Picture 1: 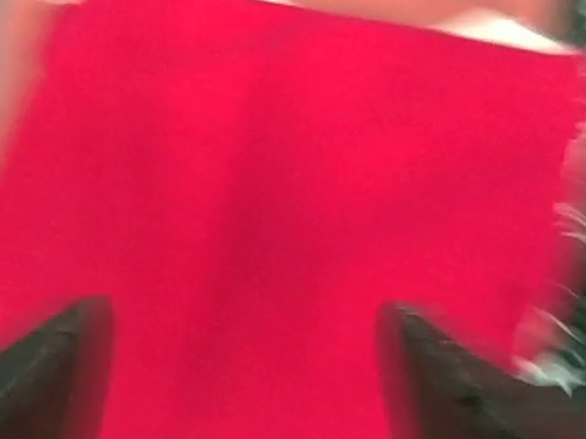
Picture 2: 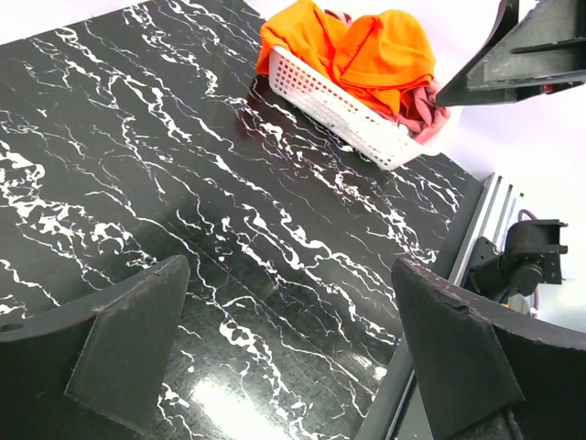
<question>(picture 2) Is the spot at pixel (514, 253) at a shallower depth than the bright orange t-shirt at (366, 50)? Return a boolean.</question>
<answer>true</answer>
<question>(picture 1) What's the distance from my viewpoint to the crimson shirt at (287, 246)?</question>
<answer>283 mm.</answer>
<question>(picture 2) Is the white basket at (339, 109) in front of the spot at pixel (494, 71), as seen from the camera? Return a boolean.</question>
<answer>false</answer>
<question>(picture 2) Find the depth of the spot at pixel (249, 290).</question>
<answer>About 449 mm.</answer>
